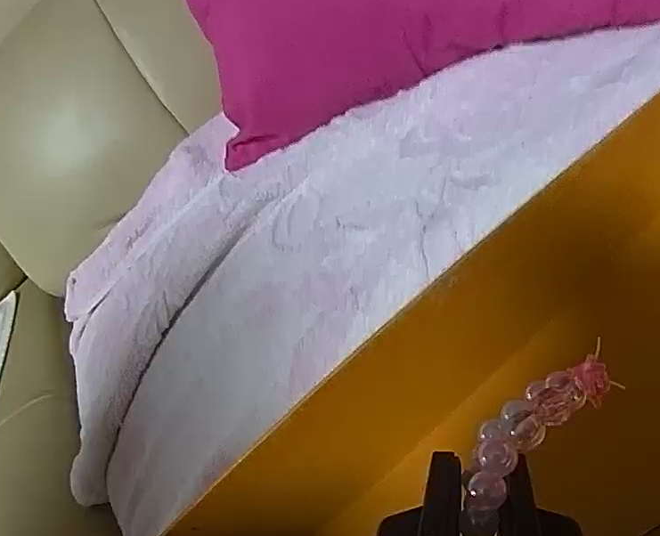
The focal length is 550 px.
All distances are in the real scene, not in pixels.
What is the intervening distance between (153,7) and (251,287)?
32.2 cm

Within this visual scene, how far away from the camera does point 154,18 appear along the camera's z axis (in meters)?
0.464

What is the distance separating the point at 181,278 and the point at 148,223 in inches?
4.40

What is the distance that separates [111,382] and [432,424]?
0.265 m

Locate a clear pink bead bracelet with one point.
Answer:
(533, 418)

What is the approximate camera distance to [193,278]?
36.3cm

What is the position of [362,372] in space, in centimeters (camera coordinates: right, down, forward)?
(1.0, 3.3, 17.0)

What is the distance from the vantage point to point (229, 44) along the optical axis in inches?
15.37

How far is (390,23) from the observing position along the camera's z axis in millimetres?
349

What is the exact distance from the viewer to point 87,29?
1.544ft

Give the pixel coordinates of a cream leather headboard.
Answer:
[15,125]

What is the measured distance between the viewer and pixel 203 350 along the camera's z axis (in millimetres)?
315

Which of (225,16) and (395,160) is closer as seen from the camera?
(395,160)

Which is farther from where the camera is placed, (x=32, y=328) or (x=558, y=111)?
(x=32, y=328)

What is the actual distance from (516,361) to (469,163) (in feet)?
0.448

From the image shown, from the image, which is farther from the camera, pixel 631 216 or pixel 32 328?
pixel 32 328

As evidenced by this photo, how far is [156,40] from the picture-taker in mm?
467

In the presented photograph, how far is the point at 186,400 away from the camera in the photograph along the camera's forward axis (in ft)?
0.988

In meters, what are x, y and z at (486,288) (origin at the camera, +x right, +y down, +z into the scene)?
(0.052, 0.007, 0.176)
